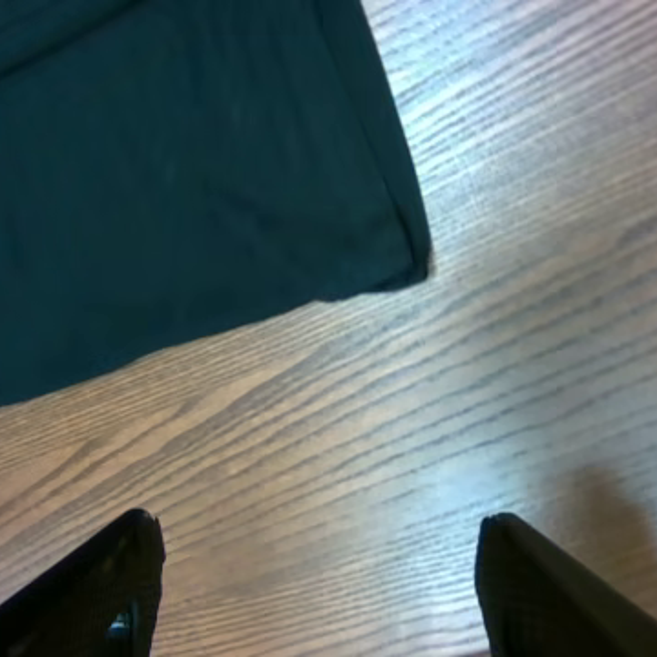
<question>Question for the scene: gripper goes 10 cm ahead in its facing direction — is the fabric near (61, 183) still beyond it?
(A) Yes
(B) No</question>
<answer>A</answer>
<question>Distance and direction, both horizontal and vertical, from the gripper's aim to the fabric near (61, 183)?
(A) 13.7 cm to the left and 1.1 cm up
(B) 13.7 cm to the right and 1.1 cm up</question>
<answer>A</answer>
